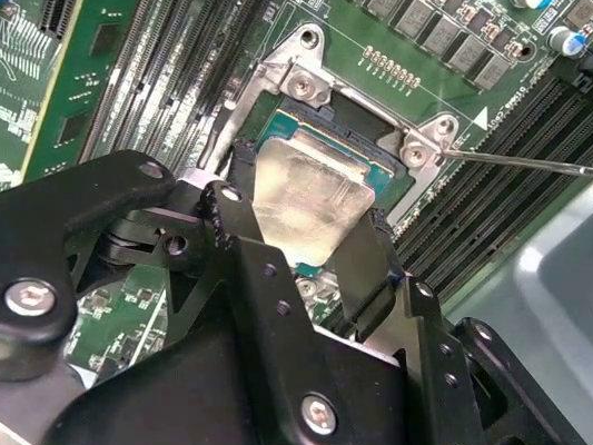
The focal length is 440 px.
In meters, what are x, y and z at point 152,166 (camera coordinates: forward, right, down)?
(0.105, -0.035, -0.014)

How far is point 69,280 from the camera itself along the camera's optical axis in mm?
65

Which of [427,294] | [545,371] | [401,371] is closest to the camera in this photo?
[401,371]

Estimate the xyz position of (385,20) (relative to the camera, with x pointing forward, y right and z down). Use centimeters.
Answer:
(13.5, 2.7, -6.1)

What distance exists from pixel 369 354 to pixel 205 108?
3.81 inches

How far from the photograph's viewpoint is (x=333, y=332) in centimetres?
20.6

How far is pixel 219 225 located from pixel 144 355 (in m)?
0.142

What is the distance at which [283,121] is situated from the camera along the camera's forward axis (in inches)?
5.36

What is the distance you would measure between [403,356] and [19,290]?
75mm

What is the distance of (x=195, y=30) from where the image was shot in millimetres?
133

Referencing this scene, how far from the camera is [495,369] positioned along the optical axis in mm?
104

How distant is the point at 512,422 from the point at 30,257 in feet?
0.324

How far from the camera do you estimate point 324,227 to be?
155 mm

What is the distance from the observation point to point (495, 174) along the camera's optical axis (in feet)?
0.539

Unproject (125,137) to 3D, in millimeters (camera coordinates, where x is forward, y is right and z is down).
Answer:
(150, -59, -29)

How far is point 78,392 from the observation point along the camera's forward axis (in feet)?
0.197

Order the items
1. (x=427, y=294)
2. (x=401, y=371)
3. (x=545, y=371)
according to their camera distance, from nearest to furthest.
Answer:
(x=401, y=371) → (x=427, y=294) → (x=545, y=371)

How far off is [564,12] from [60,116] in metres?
0.153

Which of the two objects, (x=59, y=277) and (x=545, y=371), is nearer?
(x=59, y=277)

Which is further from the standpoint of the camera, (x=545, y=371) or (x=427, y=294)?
(x=545, y=371)

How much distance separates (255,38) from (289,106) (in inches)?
0.91

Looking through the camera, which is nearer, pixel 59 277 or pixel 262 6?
pixel 59 277

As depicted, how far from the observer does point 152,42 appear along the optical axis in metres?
0.134
